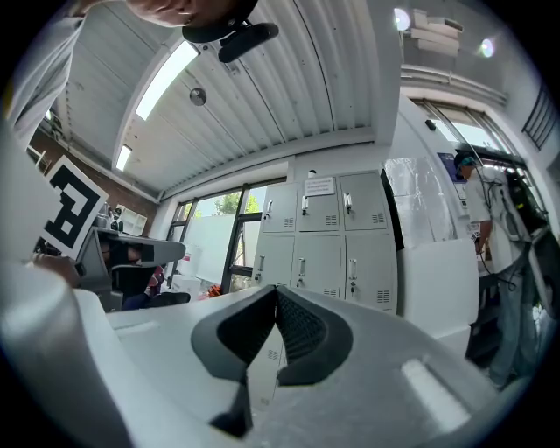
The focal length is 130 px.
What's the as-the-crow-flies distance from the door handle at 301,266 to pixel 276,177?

163.1 cm

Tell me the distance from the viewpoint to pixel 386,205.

68.0 cm

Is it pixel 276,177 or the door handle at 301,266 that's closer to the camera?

the door handle at 301,266

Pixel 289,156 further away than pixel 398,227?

yes

